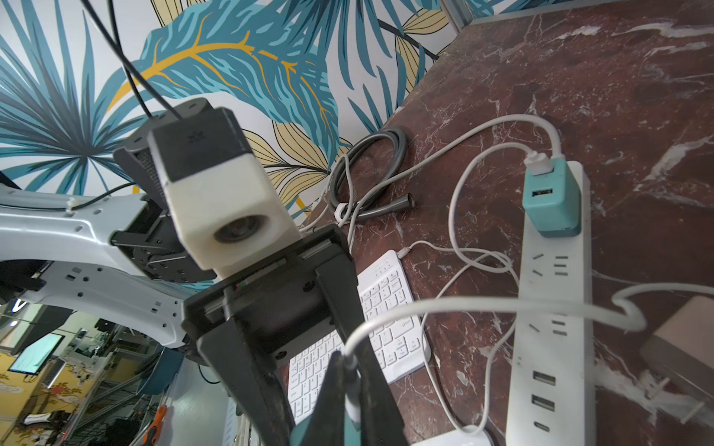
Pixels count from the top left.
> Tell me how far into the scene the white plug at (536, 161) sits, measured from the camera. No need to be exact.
18 centimeters
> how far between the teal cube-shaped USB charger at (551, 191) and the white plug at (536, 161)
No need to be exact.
2 centimeters
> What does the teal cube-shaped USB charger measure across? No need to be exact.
4 centimeters
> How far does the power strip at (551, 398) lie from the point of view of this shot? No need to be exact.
16 centimeters
